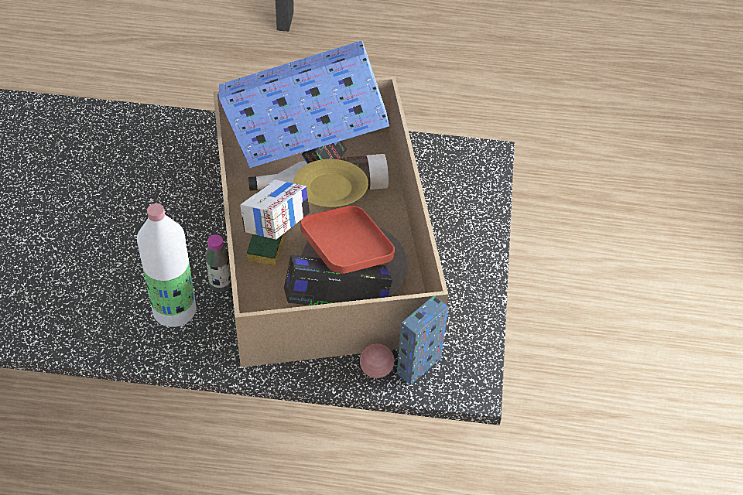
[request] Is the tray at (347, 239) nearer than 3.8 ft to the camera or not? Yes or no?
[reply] No
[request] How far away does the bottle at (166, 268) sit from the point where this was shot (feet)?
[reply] 6.8 ft
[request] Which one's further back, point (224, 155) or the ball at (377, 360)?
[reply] Point (224, 155)
